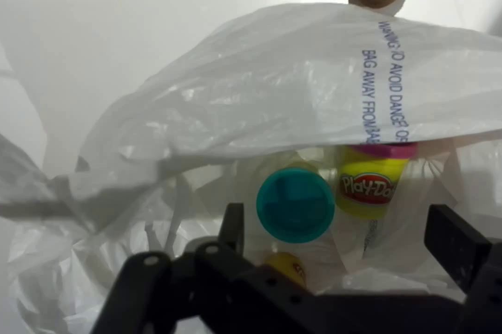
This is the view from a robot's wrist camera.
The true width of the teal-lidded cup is 5 cm.
